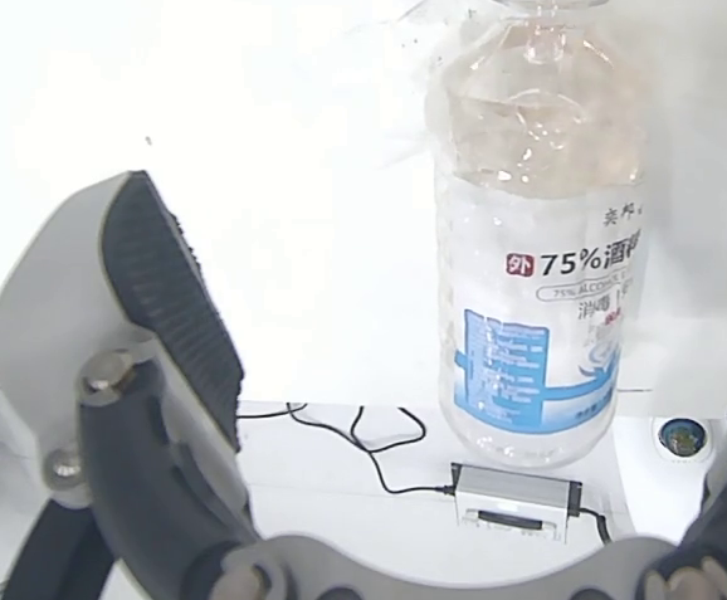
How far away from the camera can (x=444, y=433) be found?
130.0cm

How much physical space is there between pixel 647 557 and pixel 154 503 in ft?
0.180

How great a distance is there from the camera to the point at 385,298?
0.273m

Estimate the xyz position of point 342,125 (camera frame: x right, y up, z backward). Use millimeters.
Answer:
(-8, 65, -222)

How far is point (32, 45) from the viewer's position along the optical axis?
0.249 m

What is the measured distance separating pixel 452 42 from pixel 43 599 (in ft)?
0.560

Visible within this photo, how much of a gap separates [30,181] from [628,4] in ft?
0.913

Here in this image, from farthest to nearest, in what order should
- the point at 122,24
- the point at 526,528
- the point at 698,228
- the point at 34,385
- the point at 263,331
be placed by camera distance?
1. the point at 526,528
2. the point at 263,331
3. the point at 122,24
4. the point at 698,228
5. the point at 34,385

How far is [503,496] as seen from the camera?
4.144 ft

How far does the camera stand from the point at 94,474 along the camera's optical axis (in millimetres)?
80

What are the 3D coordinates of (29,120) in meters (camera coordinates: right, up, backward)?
(-0.147, 0.079, -0.277)

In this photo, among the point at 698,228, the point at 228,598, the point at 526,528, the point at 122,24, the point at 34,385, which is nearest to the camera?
the point at 228,598

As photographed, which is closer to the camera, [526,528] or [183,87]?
[183,87]

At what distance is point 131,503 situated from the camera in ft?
0.253

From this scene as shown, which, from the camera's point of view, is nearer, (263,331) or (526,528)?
(263,331)

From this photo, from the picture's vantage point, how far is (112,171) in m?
0.280

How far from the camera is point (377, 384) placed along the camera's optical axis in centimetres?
31.7

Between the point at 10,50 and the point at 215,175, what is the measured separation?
0.098 metres

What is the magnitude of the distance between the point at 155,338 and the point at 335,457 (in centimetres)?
144.1

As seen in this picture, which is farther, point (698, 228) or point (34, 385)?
point (698, 228)

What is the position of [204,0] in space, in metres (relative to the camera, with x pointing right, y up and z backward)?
(-0.057, 0.105, -0.208)

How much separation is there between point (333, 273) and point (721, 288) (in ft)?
0.527

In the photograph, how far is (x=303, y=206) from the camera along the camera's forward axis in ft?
0.836
